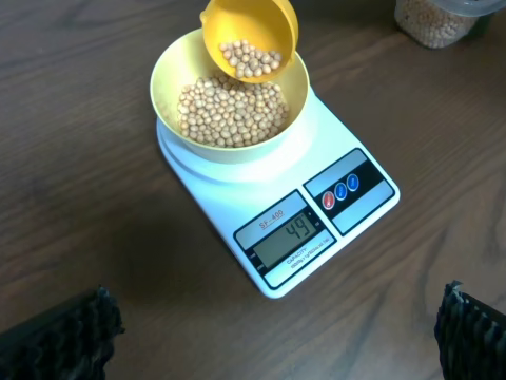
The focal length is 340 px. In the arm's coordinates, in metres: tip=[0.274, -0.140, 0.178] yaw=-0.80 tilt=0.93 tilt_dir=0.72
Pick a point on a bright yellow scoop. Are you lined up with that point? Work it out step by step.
Bright yellow scoop: pixel (250, 31)
Going straight down, the gripper lands at: (261, 344)
Offset right in the picture: about -0.019 m
Offset up in the picture: about 0.213 m
Picture right, in the arm's axes = (cos(yaw), sin(yaw)) = (cos(-0.80), sin(-0.80)) = (0.697, -0.717)
Picture up, in the arm's axes = (-sin(yaw), cos(yaw)) = (0.717, 0.697)
Move = offset right * picture right + offset up * picture up = -0.019 * (0.697, -0.717) + 0.213 * (0.717, 0.697) = (0.139, 0.162) m
New position = tip + move = (0.274, -0.140) + (0.139, 0.162) = (0.413, 0.022) m
Length of the move = sqrt(0.139^2 + 0.162^2) = 0.213 m
Lined up (within 0.02 m)? 0.213 >= 0.02, so no
